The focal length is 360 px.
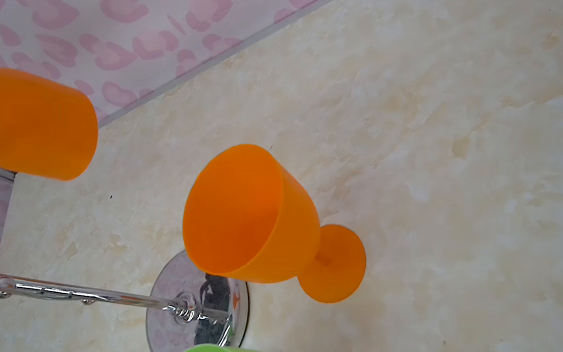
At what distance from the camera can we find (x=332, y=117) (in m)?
0.427

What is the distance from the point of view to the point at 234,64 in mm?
550

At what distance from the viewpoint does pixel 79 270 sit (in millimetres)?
561

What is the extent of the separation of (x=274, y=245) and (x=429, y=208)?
18.7cm

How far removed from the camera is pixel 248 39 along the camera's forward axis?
0.571 metres

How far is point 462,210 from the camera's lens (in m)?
0.321

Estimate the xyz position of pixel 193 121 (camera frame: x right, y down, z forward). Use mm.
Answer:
(-133, -74, 550)

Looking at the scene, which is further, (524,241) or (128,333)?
(128,333)

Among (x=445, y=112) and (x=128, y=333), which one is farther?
(x=128, y=333)

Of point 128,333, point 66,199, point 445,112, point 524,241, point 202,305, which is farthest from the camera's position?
point 66,199

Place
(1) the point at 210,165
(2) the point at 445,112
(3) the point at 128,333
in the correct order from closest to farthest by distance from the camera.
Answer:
(1) the point at 210,165 < (2) the point at 445,112 < (3) the point at 128,333

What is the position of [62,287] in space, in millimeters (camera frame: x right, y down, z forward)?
(-176, 85, 275)

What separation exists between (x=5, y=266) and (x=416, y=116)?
0.784 metres

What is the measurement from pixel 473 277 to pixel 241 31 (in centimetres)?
45.4

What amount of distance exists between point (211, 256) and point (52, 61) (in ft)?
1.757

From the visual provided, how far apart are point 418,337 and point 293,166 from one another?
0.711 ft

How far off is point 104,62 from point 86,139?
1.273ft

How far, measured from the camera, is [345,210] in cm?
37.4

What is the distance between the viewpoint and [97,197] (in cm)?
60.8

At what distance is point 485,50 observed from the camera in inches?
14.55

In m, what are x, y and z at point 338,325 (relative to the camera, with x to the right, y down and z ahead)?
(0.054, 0.135, 0.332)

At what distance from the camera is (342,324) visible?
0.331m
